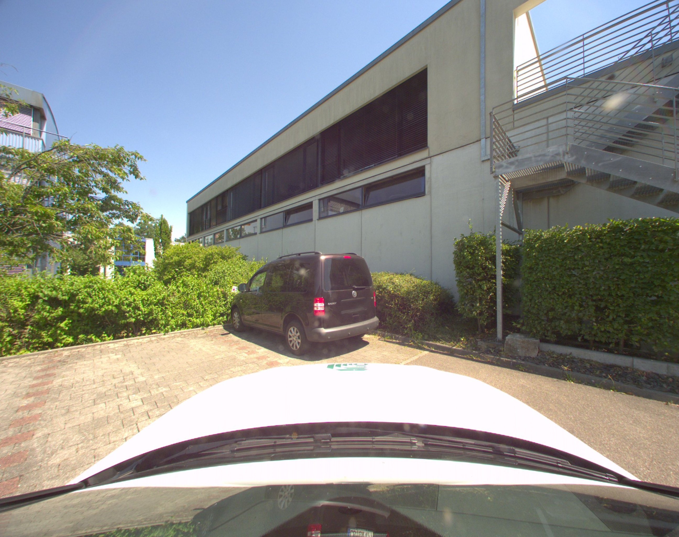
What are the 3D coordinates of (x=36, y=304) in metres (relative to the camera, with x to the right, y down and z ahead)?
(-6.11, 0.74, 5.05)

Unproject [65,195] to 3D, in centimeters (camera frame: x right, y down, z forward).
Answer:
(-818, -206, 746)

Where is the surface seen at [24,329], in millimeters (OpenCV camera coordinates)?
(-6154, 1179, 4885)

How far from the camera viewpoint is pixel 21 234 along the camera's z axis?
7.08 meters

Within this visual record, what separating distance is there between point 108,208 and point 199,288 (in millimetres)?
4262

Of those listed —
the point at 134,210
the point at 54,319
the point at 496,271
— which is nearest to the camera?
the point at 496,271

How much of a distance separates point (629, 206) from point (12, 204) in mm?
13359

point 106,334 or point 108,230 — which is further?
point 108,230

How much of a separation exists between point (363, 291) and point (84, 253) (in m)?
8.40

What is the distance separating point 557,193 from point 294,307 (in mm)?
6303

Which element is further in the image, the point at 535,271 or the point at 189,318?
the point at 189,318

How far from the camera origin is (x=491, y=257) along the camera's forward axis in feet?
16.2

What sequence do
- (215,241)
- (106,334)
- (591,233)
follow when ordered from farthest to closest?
(215,241) > (106,334) > (591,233)

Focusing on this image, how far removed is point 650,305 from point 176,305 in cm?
899

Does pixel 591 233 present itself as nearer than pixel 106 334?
Yes

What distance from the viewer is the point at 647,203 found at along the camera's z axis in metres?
4.06

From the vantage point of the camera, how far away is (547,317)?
430 centimetres

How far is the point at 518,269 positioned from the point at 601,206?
2.87 metres

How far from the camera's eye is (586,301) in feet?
12.4

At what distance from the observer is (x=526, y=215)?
20.4 feet

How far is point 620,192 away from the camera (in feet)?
14.0

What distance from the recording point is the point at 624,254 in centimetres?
349

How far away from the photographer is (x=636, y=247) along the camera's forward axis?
341 centimetres
